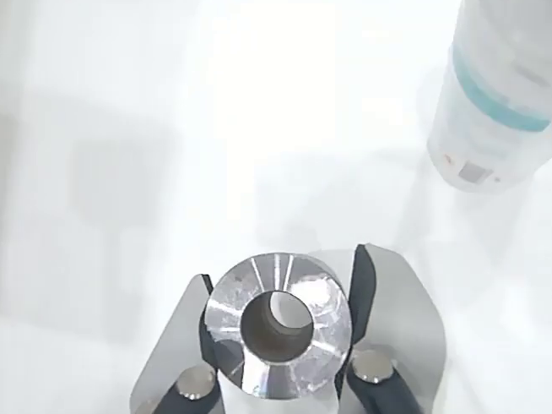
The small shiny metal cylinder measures 3.5 cm across.
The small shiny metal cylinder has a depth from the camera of 9.8 cm.
